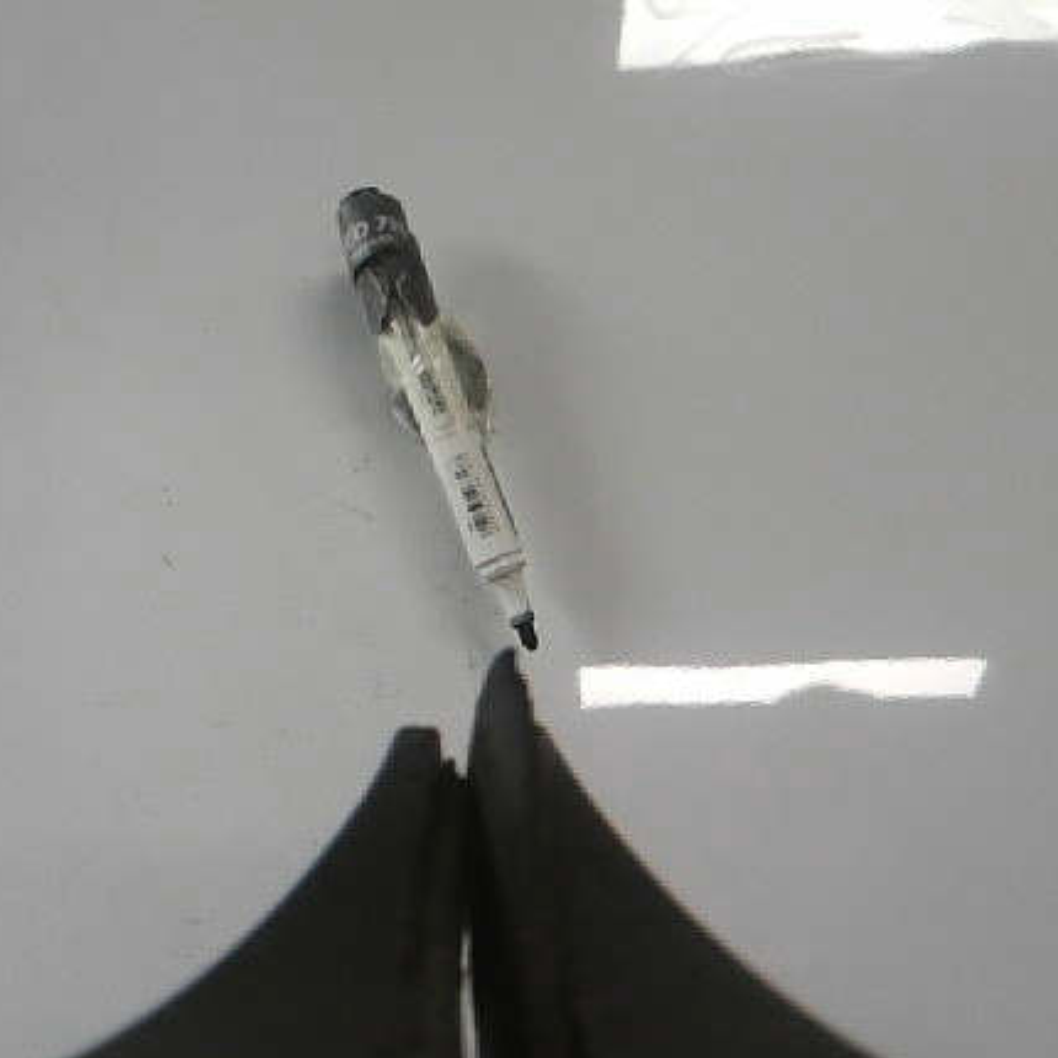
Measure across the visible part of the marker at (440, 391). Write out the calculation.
True span ≈ 13.5 cm
Edge pixels: (373, 189), (526, 649)
Span in pixels = √((526 - 373)² + (649 - 189)²) = 485 px
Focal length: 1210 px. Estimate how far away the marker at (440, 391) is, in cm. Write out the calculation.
Depth = focal length × true span / span in pixels = 1210 × 13.5 / 485 = 33.7 cm
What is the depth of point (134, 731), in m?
0.340
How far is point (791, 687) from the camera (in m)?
0.336
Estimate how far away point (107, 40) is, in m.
0.382
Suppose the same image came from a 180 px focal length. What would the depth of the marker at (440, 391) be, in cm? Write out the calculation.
Depth = focal length × true span / span in pixels = 180 × 13.5 / 485 = 5.0 cm
